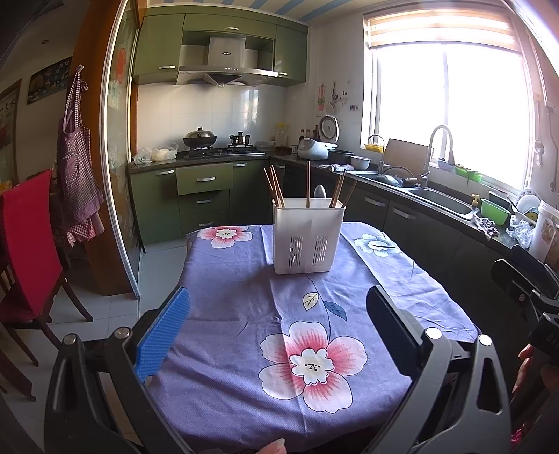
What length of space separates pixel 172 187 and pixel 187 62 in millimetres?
1398

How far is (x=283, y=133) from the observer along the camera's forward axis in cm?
240.7

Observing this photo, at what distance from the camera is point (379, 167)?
146.1 cm

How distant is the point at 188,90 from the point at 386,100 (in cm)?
193.1

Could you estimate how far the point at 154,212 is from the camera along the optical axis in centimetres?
163.7

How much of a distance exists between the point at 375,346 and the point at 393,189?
0.898 m

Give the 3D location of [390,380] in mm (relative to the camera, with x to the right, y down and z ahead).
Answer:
(168, 227, 228)

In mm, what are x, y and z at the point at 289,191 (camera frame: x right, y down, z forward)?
(92, -312, 1761)

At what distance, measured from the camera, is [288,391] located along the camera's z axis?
0.748 ft

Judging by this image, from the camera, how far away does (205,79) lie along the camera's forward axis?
1.696 metres

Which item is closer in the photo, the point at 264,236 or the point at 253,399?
the point at 253,399

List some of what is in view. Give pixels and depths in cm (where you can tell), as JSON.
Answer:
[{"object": "white utensil holder", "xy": [307, 238], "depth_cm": 43.3}, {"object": "sink", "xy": [440, 203]}, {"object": "table", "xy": [245, 314], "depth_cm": 35.7}]

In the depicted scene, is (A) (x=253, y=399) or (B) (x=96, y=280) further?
(B) (x=96, y=280)

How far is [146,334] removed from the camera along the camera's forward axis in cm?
6.9

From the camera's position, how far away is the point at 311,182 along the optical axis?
147.2 cm

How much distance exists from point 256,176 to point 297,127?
841mm

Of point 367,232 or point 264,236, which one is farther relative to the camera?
point 367,232

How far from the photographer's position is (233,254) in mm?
542
